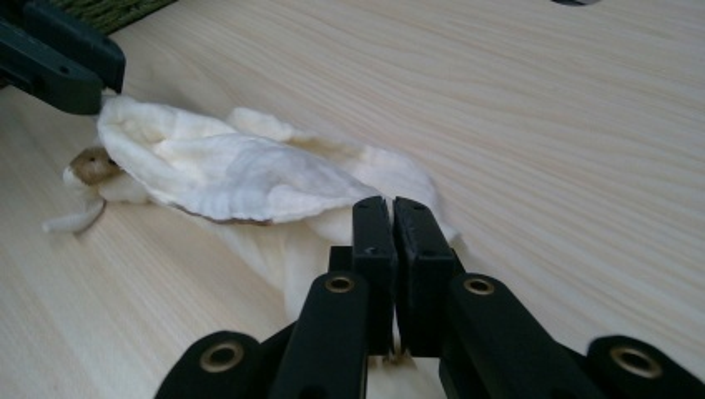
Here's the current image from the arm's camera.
Operator: Along the viewing direction, how far away is the cloth at (250, 178)?
Robot: 0.128 metres
Operator: Along the viewing direction, how far away is the point at (200, 201)?
Robot: 0.137 metres
Operator: Along the viewing direction, how far away is the point at (474, 231)?
Robot: 0.178 metres
Operator: Along the viewing direction, how far away is the point at (662, 310)?
Robot: 0.150 metres
